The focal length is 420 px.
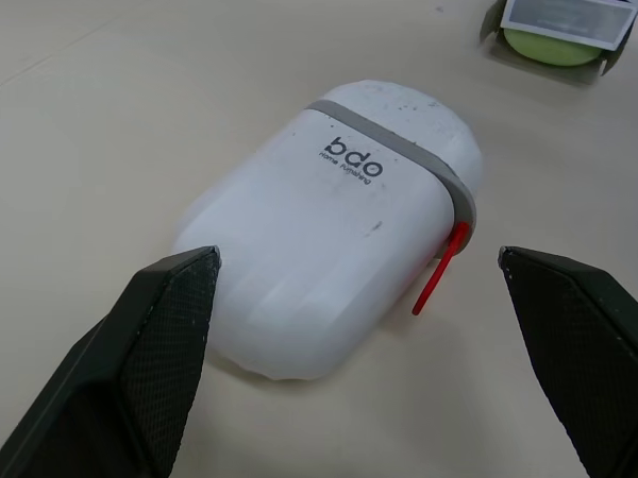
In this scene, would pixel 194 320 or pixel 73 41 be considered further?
pixel 73 41

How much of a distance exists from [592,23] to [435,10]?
0.292 feet

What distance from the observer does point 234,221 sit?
11.2 cm

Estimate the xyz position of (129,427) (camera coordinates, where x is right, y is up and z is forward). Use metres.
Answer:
(-0.028, -0.028, 0.061)

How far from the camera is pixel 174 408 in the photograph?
74mm

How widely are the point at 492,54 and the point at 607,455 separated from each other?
8.68 inches

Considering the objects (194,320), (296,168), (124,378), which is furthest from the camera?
(296,168)

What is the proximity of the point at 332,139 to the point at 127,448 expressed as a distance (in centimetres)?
9.7

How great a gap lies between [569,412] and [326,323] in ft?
0.170

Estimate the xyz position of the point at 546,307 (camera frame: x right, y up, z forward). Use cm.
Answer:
(4.5, -1.4, 8.1)

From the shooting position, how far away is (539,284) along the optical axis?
8.3cm

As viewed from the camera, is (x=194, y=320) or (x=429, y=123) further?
(x=429, y=123)

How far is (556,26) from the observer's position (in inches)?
8.04

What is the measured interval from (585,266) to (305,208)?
0.067 metres

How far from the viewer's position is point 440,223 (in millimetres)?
122

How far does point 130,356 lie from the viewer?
0.060 m

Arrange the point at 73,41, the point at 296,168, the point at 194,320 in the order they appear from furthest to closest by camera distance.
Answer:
the point at 73,41, the point at 296,168, the point at 194,320

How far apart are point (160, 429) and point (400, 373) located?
2.64 inches

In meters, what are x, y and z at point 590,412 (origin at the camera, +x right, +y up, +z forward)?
(0.046, -0.029, 0.069)

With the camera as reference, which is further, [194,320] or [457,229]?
[457,229]

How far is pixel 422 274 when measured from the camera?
137 millimetres

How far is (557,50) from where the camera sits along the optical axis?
0.699ft

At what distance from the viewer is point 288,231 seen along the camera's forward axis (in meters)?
0.110
